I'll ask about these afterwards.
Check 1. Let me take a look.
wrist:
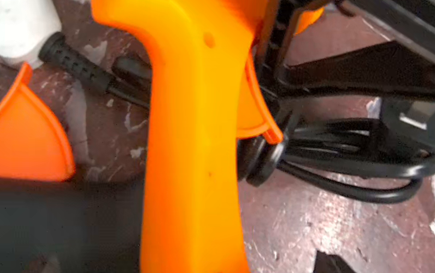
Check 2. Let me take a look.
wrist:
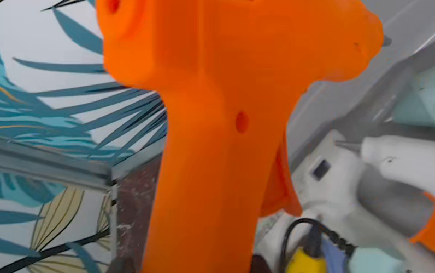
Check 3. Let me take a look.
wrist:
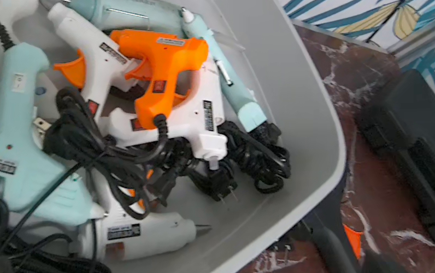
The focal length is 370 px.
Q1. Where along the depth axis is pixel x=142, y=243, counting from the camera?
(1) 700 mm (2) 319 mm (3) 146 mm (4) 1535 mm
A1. 2

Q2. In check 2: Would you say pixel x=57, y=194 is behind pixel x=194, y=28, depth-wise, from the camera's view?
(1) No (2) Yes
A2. 2

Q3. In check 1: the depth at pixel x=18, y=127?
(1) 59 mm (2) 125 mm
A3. 2

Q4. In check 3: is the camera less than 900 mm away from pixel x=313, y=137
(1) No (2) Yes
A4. 2

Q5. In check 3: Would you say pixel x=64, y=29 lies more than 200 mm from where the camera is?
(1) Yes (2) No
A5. 1

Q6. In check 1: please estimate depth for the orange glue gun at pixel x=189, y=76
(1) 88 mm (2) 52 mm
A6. 1

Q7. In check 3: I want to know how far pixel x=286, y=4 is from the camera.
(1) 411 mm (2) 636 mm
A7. 2

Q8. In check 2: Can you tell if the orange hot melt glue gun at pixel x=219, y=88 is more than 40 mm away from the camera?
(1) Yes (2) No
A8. 1

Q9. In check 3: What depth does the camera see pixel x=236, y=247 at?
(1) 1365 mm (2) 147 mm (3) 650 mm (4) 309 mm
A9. 4

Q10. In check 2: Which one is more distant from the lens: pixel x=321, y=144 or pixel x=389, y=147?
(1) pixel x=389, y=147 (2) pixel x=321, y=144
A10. 2

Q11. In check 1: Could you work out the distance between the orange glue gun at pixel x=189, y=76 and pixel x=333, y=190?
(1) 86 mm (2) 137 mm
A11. 1

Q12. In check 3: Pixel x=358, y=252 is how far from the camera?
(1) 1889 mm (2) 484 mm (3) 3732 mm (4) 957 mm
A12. 2

